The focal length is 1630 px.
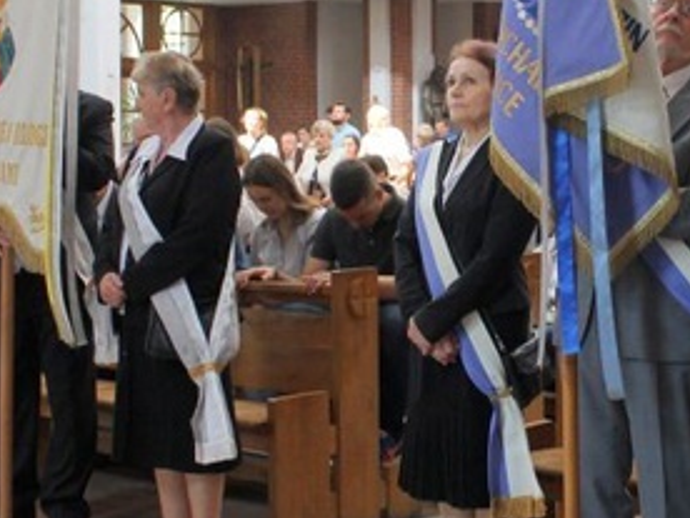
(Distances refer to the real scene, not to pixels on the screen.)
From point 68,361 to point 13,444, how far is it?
1.17 feet

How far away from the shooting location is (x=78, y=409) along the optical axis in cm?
614

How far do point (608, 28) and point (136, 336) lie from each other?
2.20 meters

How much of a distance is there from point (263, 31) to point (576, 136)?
1786 centimetres

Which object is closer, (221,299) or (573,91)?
(573,91)

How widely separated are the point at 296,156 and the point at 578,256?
45.8 feet

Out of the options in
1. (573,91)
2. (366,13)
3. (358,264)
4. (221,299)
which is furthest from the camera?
(366,13)

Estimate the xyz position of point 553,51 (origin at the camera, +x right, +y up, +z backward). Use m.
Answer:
(0.54, 0.54, -4.17)

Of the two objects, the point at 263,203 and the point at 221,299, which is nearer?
the point at 221,299

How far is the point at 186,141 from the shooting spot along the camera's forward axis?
5500 mm

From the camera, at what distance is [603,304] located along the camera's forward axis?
13.7ft

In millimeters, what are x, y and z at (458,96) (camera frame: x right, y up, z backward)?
(326, 467, -4657)

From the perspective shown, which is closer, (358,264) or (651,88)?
(651,88)

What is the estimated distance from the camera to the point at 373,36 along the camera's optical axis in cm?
1998

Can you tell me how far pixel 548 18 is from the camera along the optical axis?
418 centimetres

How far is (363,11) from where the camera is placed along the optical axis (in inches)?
850

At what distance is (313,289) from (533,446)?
47.9 inches

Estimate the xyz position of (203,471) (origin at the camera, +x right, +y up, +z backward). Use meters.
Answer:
(-0.45, -0.69, -5.42)

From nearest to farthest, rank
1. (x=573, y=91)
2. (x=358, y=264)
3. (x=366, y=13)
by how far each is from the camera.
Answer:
(x=573, y=91) → (x=358, y=264) → (x=366, y=13)

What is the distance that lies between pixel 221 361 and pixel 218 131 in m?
0.78

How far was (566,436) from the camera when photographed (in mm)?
4212

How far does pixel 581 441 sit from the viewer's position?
14.4ft

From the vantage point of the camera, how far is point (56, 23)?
560 centimetres
